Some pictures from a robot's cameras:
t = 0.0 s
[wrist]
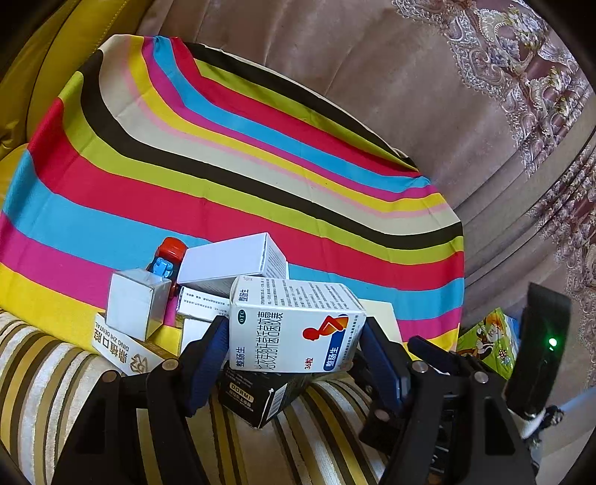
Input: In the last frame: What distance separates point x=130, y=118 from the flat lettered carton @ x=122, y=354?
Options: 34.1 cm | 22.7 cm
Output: 34.1 cm
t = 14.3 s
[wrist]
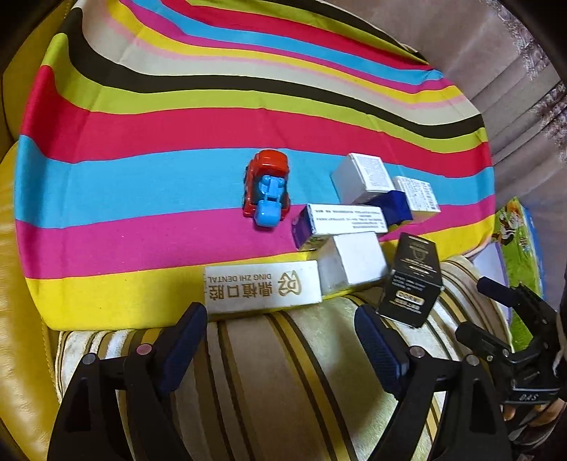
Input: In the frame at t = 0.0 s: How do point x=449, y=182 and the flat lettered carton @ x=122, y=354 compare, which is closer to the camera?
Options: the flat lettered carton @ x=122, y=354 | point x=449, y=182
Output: the flat lettered carton @ x=122, y=354
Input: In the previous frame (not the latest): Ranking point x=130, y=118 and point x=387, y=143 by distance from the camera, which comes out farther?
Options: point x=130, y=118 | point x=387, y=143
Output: point x=387, y=143
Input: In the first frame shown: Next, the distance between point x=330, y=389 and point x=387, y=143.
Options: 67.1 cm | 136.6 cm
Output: 67.1 cm
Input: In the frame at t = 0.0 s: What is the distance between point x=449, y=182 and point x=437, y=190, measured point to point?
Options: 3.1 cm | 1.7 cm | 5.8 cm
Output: 5.8 cm
